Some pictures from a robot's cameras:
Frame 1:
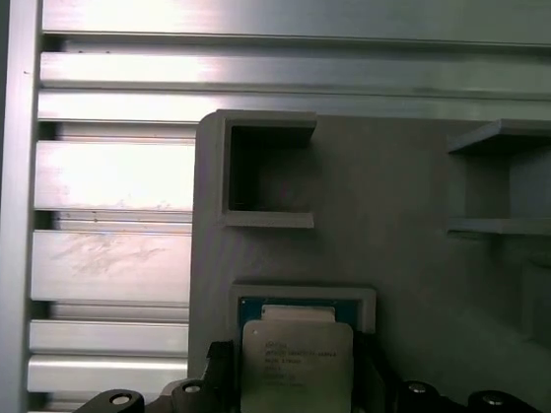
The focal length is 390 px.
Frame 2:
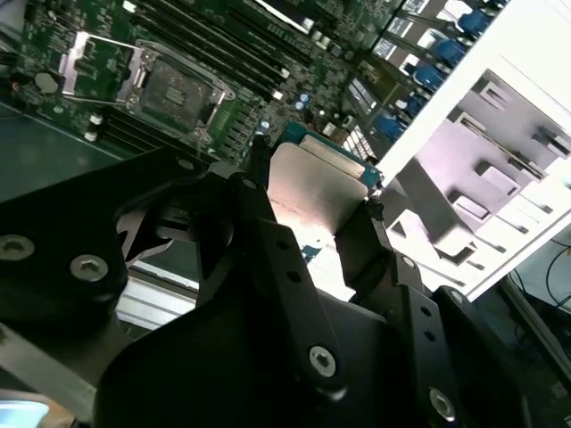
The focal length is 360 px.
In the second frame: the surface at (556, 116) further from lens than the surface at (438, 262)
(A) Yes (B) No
B
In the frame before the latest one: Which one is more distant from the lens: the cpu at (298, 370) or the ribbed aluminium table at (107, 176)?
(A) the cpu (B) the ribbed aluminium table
B
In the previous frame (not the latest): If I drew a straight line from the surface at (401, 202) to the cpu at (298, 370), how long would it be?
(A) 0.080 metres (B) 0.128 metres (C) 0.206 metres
A
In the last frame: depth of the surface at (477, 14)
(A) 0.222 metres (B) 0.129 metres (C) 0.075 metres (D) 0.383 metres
A
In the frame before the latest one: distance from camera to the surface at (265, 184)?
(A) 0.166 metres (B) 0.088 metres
A
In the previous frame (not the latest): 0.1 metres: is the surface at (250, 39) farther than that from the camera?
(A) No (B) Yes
B
